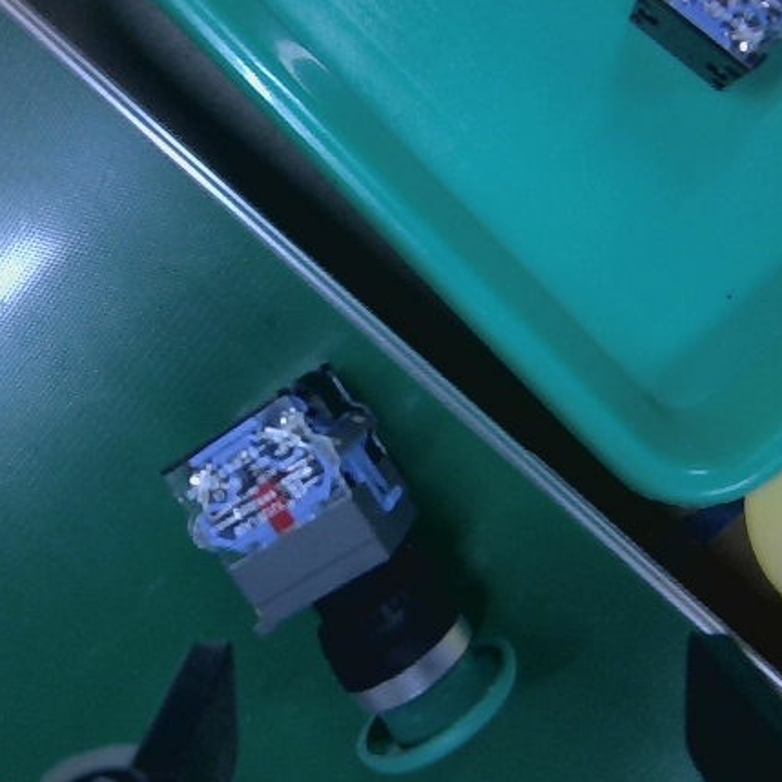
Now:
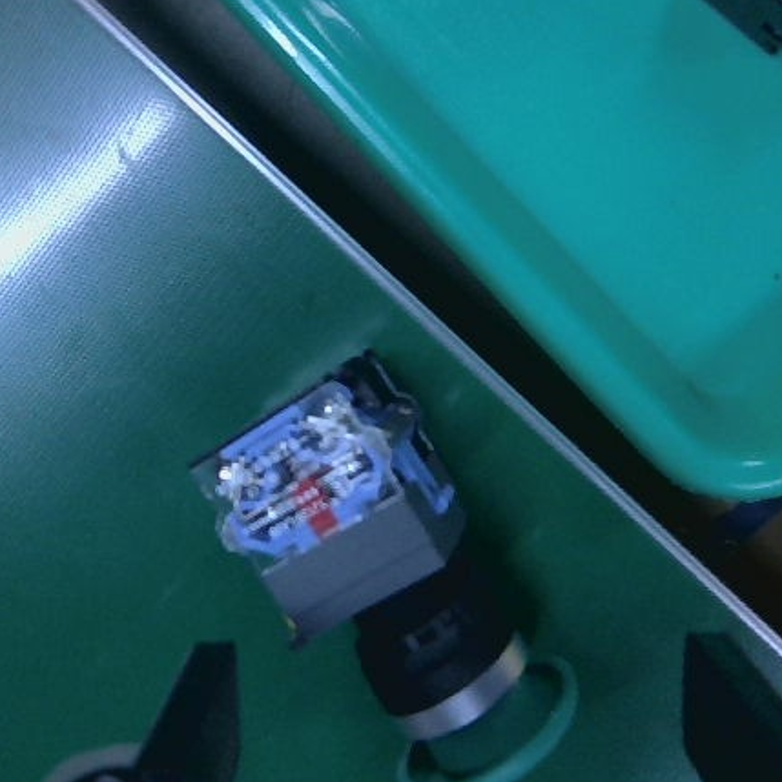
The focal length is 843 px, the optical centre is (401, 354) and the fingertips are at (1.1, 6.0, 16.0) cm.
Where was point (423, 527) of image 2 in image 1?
[369, 524]
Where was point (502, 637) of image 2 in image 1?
[446, 620]
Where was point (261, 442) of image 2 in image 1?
[225, 450]
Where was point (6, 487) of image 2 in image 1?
[4, 494]
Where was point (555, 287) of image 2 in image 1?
[513, 306]
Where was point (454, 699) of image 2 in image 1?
[403, 675]
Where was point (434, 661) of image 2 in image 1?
[384, 642]
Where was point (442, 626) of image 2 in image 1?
[390, 610]
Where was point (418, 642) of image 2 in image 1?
[370, 625]
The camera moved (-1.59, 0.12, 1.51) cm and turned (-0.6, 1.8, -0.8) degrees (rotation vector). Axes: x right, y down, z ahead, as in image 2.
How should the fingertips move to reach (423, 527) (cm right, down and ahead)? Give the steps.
Same point in image 1: (369, 524)
Lens distortion: small
With the camera's turn undone = (369, 524) rotated by (0.6, -1.8, 0.8) degrees = (340, 514)
Disparity in x = 340 - 423 = -83 px
Pixels from centre = 340 - 401 = -61 px
Depth = (focal length * move right - pixels from centre * move ahead) / disparity = (843 * (-1.59) - (-61) * 1.51) / (-83) = (-1340.37 - (-92.11)) / (-83) = -1248.26 / (-83) = 15.0 cm
Right of the camera = (x - centre x) * depth / focal length = (423 - 401) * 15.0 / 843 = 0.4 cm
Down from the camera = (y - centre y) * depth / focal length = (527 - 354) * 15.0 / 843 = 3.1 cm
From the fingertips = (right, down, depth) - fingertips = (0.4, 3.1, 15.0) - (1.1, 6.0, 16.0) = (-0.7, -2.9, -1.0) cm
Between the fingers? no
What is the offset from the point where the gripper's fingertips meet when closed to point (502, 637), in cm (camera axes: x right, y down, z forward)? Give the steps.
Same point in image 1: (446, 620)
Lens distortion: small
With the camera's turn undone = (446, 620) rotated by (0.6, -1.8, 0.8) degrees = (416, 610)
Disparity in x = 416 - 502 = -86 px
Pixels from centre = 416 - 401 = 15 px
Depth = (focal length * move right - pixels from centre * move ahead) / disparity = (843 * (-1.59) - 15 * 1.51) / (-86) = (-1340.37 - 22.65) / (-86) = -1363.02 / (-86) = 15.8 cm
Right of the camera = (x - centre x) * depth / focal length = (502 - 401) * 15.8 / 843 = 1.9 cm
Down from the camera = (y - centre y) * depth / focal length = (637 - 354) * 15.8 / 843 = 5.3 cm
From the fingertips = (right, down, depth) - fingertips = (1.9, 5.3, 15.8) - (1.1, 6.0, 16.0) = (0.8, -0.7, -0.2) cm
Between the fingers? yes
